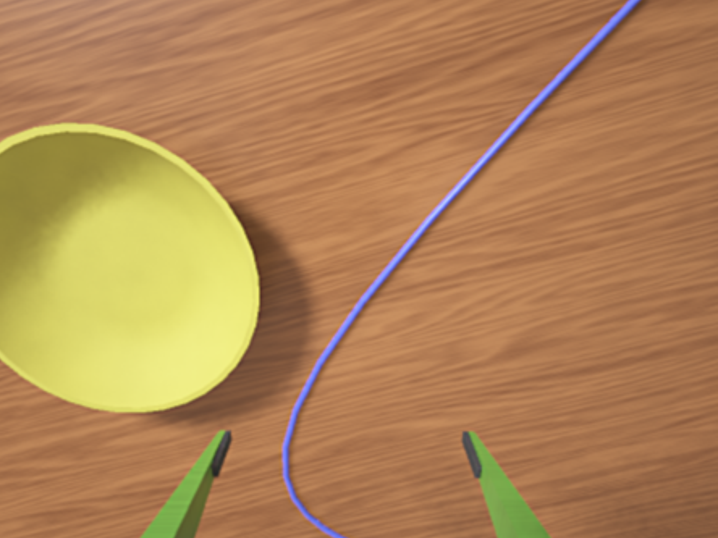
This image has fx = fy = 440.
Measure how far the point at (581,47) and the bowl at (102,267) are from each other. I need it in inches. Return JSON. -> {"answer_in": 10.3}
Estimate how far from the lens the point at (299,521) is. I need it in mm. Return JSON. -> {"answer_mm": 292}
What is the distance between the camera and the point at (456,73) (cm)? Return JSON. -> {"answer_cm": 21.6}
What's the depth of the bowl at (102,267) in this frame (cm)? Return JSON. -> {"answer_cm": 22.9}
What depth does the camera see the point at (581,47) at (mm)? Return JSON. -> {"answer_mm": 217}
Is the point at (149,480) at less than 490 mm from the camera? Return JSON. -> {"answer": true}
